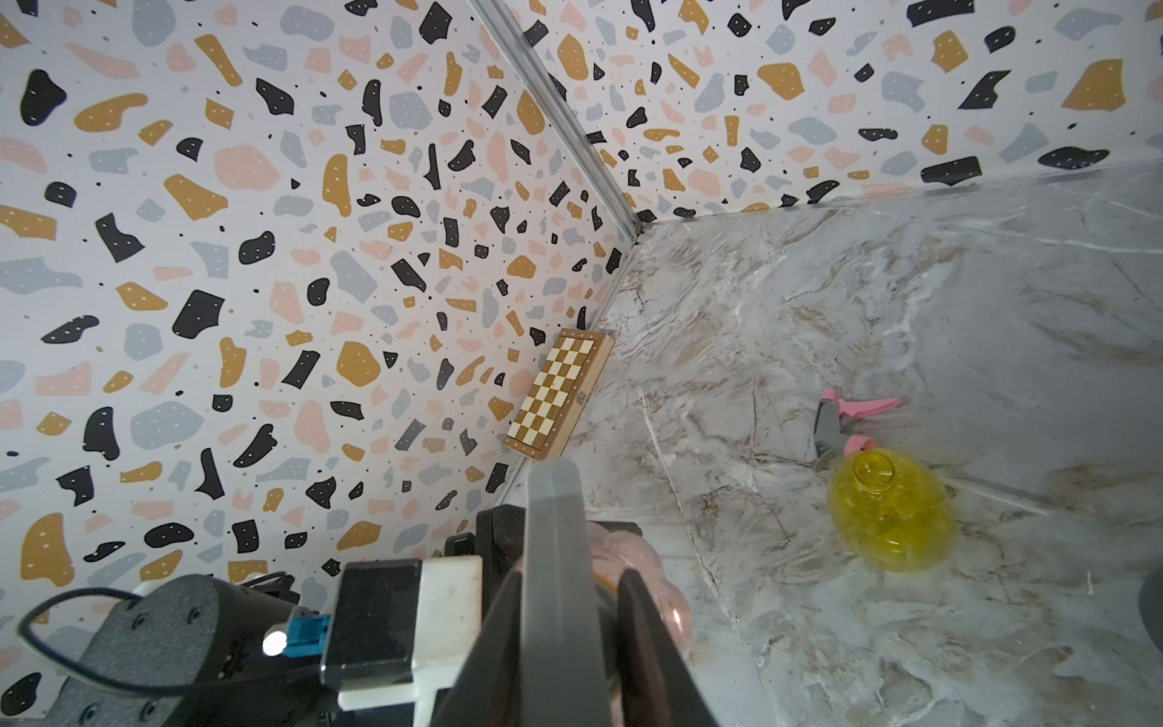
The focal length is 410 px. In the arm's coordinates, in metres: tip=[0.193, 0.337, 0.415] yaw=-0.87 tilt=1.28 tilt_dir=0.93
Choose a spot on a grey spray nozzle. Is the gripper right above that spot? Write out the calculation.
Grey spray nozzle: pixel (556, 547)
Spot straight below the gripper: (575, 593)
Offset right in the image ≈ 0.009 m (as if seen from straight overhead; perspective puts the point's pixel left of the landing spot)
Offset up in the image ≈ 0.003 m
Image right, in the arm's axes = (cos(yaw), sin(yaw)) = (cos(-0.87), sin(-0.87)) = (0.645, -0.764)
Image up, in the arm's axes = (-sin(yaw), cos(yaw)) = (0.764, 0.645)
Move = offset right × image right + offset up × image up = 0.009 × (0.645, -0.764) + 0.003 × (0.764, 0.645) = (0.008, -0.005) m
Target = tip + move = (0.193, 0.337) + (0.008, -0.005) = (0.201, 0.332) m
Distance to move = √(0.008² + (-0.005)²) = 0.009 m
Lined up (within 0.02 m)? 0.009 < 0.02, so yes
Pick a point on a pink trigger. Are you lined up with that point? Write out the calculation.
Pink trigger: pixel (830, 428)
Spot straight below the gripper: (575, 593)
Offset right in the image ≈ 0.056 m
Offset up in the image ≈ 0.225 m
Image right, in the arm's axes = (cos(yaw), sin(yaw)) = (cos(-0.87), sin(-0.87)) = (0.645, -0.764)
Image up, in the arm's axes = (-sin(yaw), cos(yaw)) = (0.764, 0.645)
Move = offset right × image right + offset up × image up = 0.056 × (0.645, -0.764) + 0.225 × (0.764, 0.645) = (0.208, 0.102) m
Target = tip + move = (0.193, 0.337) + (0.208, 0.102) = (0.401, 0.439) m
Distance to move = √(0.208² + 0.102²) = 0.232 m
Lined up (within 0.02 m)? 0.232 ≥ 0.02, so no
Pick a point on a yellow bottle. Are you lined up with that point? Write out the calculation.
Yellow bottle: pixel (890, 517)
Spot straight below the gripper: (575, 593)
Offset right in the image ≈ 0.069 m
Offset up in the image ≈ 0.102 m
Image right, in the arm's axes = (cos(yaw), sin(yaw)) = (cos(-0.87), sin(-0.87)) = (0.645, -0.764)
Image up, in the arm's axes = (-sin(yaw), cos(yaw)) = (0.764, 0.645)
Move = offset right × image right + offset up × image up = 0.069 × (0.645, -0.764) + 0.102 × (0.764, 0.645) = (0.122, 0.013) m
Target = tip + move = (0.193, 0.337) + (0.122, 0.013) = (0.315, 0.350) m
Distance to move = √(0.122² + 0.013²) = 0.123 m
Lined up (within 0.02 m)? 0.123 ≥ 0.02, so no
